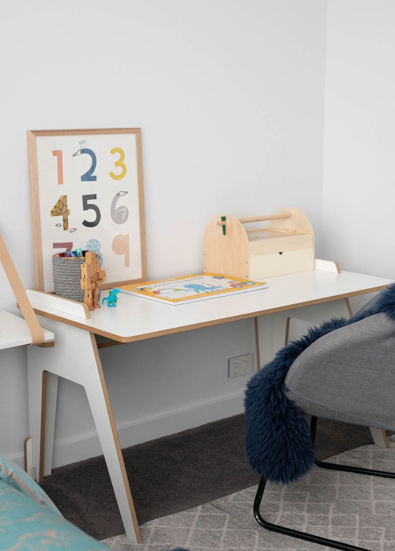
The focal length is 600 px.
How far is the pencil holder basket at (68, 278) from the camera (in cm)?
186.9
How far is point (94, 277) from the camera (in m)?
1.85
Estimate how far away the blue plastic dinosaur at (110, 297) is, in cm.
189.9
